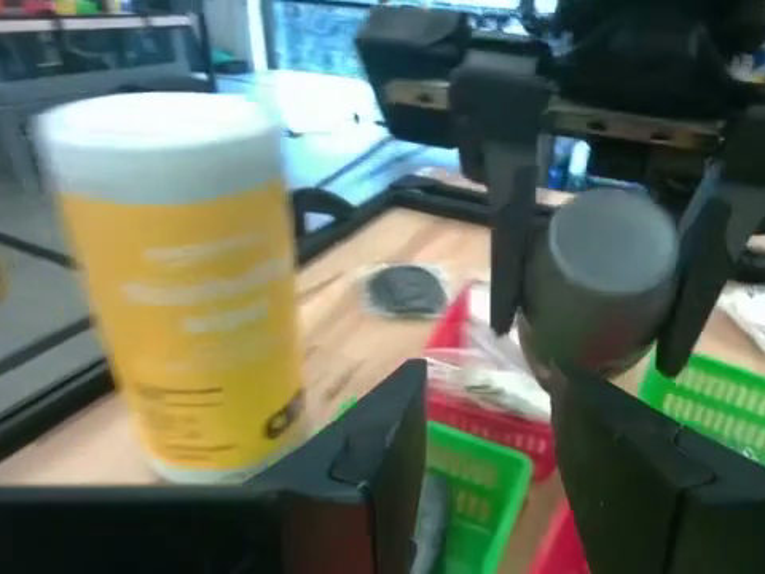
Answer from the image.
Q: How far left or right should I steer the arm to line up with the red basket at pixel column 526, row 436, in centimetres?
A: 3.5cm to the right
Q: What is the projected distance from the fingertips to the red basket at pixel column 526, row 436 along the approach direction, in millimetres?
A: Approx. 163mm
